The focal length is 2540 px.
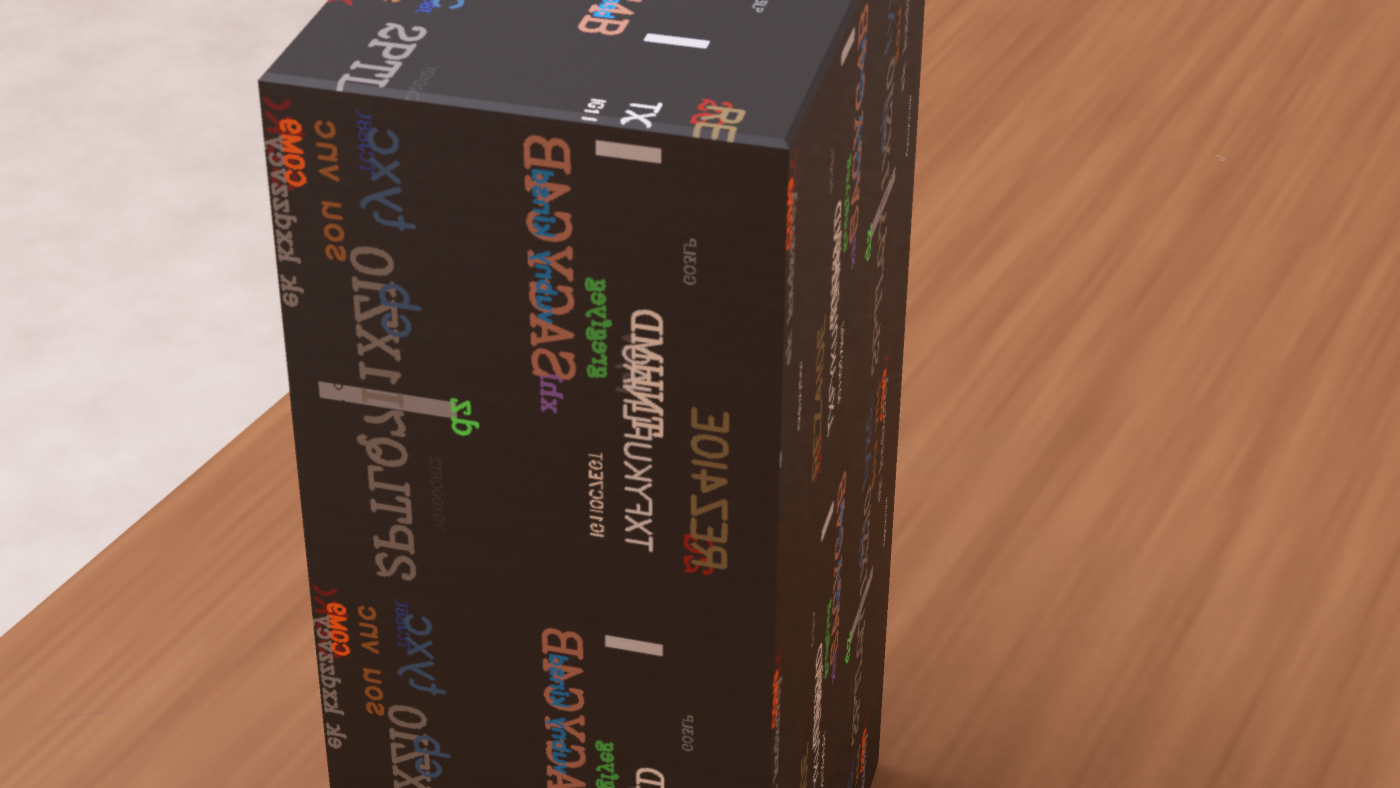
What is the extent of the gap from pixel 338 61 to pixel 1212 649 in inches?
9.93

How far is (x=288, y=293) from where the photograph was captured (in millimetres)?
321

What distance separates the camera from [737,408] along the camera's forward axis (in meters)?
0.313

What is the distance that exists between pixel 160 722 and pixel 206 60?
1821mm

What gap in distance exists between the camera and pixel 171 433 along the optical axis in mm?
1760

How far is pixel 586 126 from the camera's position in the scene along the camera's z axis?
296 millimetres

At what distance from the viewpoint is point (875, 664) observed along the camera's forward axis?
17.34 inches

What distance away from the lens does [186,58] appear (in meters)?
2.232

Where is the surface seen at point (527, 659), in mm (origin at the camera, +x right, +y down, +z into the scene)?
(-23, 36, 345)

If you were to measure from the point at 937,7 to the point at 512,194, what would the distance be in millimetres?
443

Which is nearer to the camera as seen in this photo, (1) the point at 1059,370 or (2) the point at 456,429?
(2) the point at 456,429

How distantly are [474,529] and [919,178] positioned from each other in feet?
1.089

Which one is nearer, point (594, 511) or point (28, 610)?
point (594, 511)

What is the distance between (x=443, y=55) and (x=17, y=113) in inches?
75.85

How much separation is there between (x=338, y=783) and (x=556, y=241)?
0.103 m

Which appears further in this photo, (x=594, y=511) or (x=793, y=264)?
(x=594, y=511)

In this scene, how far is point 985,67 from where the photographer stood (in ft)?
2.291

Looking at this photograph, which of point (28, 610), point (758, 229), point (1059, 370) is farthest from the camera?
point (28, 610)

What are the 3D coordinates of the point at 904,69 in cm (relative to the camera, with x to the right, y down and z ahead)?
(3.0, -4.7, 37.0)

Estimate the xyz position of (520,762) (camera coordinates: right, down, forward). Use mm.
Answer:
(-25, 52, 356)

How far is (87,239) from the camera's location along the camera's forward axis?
197.6cm

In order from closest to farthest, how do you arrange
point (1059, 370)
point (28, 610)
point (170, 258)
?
point (1059, 370)
point (28, 610)
point (170, 258)

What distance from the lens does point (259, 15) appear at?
2304mm
